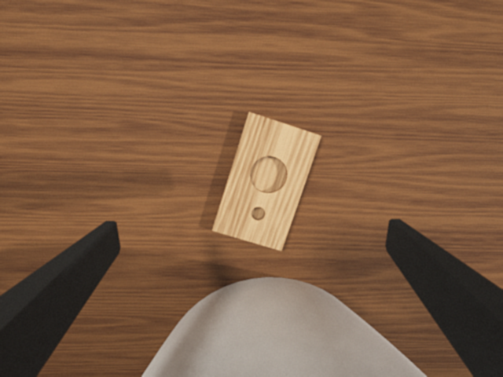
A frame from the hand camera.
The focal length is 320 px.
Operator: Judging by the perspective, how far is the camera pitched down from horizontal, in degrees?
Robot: 81 deg
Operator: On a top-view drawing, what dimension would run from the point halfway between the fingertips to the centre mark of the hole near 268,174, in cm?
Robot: 2 centimeters
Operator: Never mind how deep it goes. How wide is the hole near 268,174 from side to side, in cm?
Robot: 2 centimeters
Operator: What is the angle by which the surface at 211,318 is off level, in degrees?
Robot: 81 deg
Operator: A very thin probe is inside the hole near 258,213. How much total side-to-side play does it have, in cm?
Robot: 1 centimeter
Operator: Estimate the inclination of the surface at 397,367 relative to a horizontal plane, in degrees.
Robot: 84 deg
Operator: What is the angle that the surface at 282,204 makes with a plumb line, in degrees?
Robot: 90 deg
